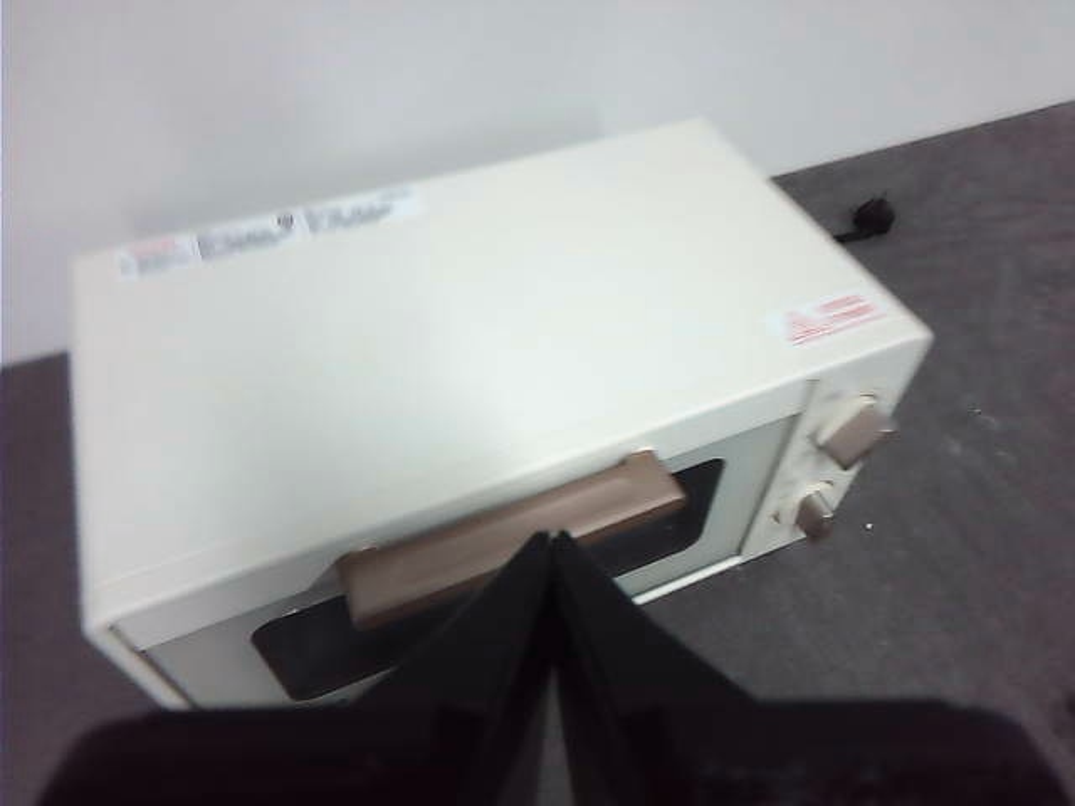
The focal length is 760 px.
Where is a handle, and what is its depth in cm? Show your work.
Position in the image: (393, 580)
Endpoints: (347, 594), (675, 479)
Apparent span = √((675 - 347)² + (594 - 479)²) = 348 px
Physical span ≈ 13.4 cm
Depth = focal length × physical span / apparent span = 760 × 13.4 / 348 = 29.3 cm
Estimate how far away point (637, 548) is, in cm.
40.6
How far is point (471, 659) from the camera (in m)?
0.09
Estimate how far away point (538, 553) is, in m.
0.12
